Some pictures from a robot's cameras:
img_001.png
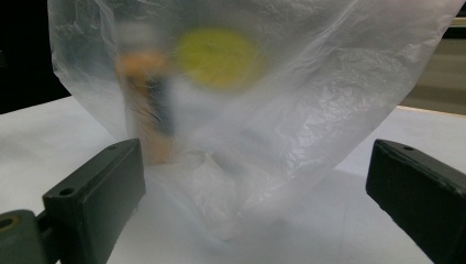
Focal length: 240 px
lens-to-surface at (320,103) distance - 21.3 cm
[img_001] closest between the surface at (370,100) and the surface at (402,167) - The surface at (402,167)
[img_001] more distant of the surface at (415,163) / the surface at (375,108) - The surface at (375,108)
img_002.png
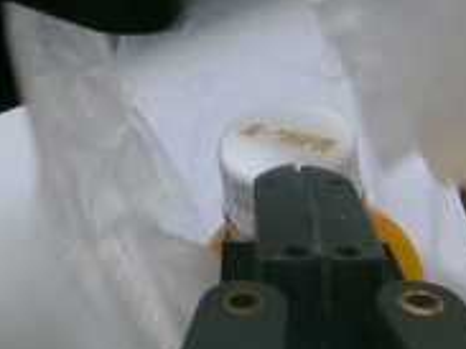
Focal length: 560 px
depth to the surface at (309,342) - 7.9 cm
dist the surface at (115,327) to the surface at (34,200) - 14.0 cm
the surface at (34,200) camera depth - 38.9 cm
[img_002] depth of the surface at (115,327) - 29.0 cm
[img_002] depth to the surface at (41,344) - 29.1 cm
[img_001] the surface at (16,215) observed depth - 5.5 cm
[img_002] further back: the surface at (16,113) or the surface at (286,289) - The surface at (16,113)
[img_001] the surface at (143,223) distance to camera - 22.2 cm
